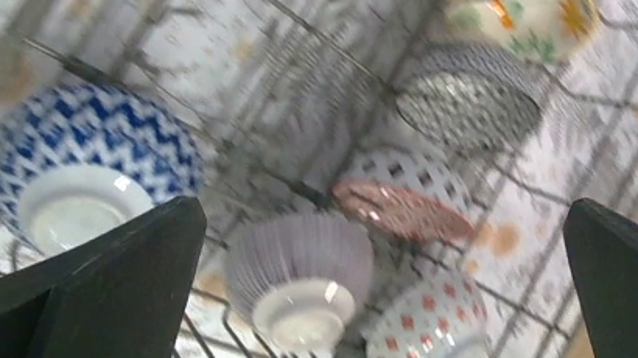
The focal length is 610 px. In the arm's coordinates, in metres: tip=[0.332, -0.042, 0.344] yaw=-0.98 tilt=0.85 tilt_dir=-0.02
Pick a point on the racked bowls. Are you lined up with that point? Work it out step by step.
Racked bowls: pixel (472, 97)
Spot straight below the gripper: (125, 77)
Error right in the image ≈ 0.248 m
Error up in the image ≈ -0.024 m
Image right, in the arm's axes = (cos(yaw), sin(yaw)) = (cos(-0.98), sin(-0.98)) = (0.557, -0.830)
Image up, in the arm's axes = (-sin(yaw), cos(yaw)) = (0.830, 0.557)
Move = error right × image right + error up × image up = 0.248 × (0.557, -0.830) + (-0.024) × (0.830, 0.557) = (0.118, -0.219) m
Goal = tip + move = (0.332, -0.042) + (0.118, -0.219) = (0.450, -0.261) m
Length of the move = √(0.118² + (-0.219)²) = 0.249 m
Lined up (within 0.02 m)? 0.249 ≥ 0.02, so no
